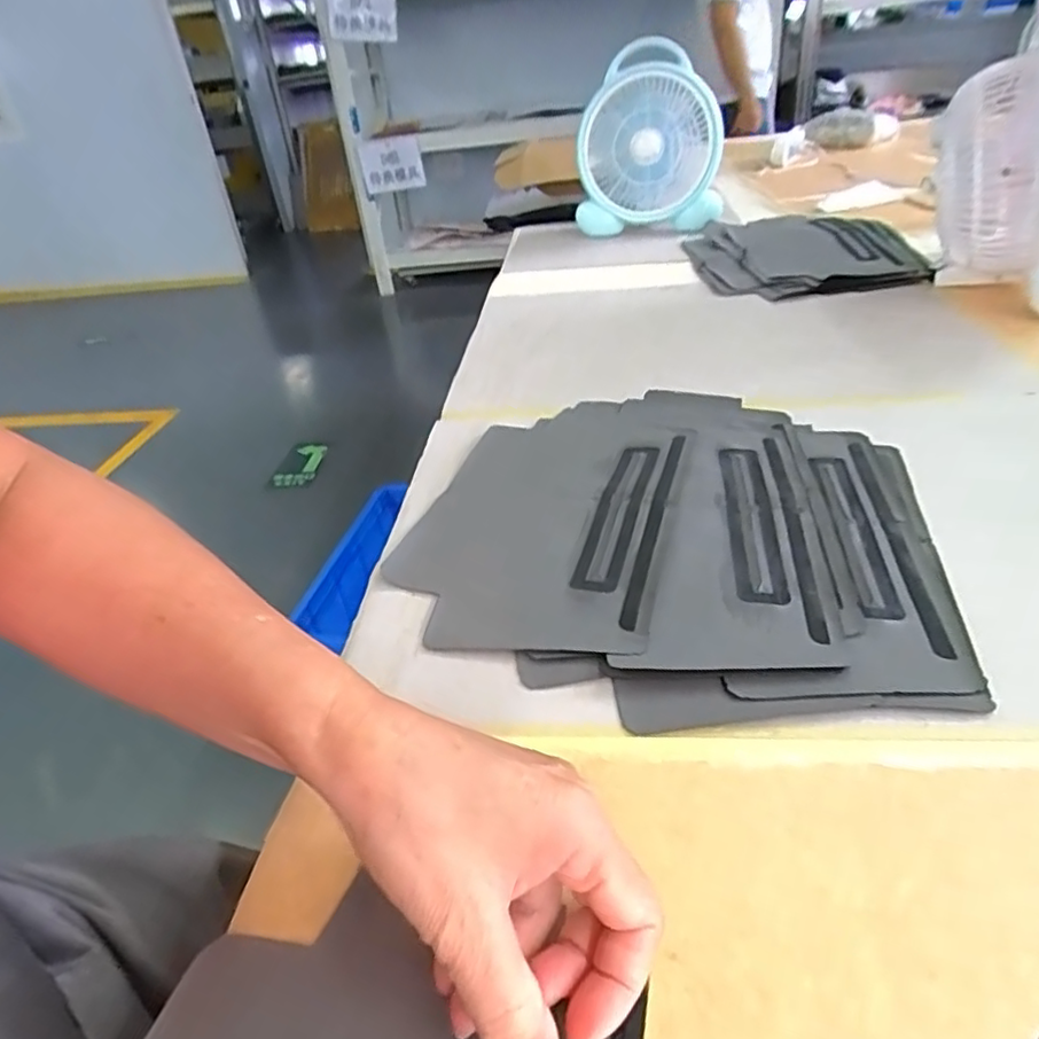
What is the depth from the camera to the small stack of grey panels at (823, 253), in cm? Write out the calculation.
Opposite edges: (692, 266), (911, 245)
True span across the view ≈ 29.3 cm
Span in the image = √((911 − 692)² + (266 − 245)²) = 220 px
Focal length ≈ 680 px
Distance from the camera = focal length × true span / span in the image = 680 × 29.3 / 220 = 90.6 cm
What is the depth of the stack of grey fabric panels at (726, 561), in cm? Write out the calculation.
Opposite edges: (382, 576), (931, 541)
True span across the view ≈ 37.1 cm
Span in the image = √((931 − 382)² + (576 − 541)²) = 550 px
Distance from the camera = focal length × true span / span in the image = 680 × 37.1 / 550 = 45.9 cm
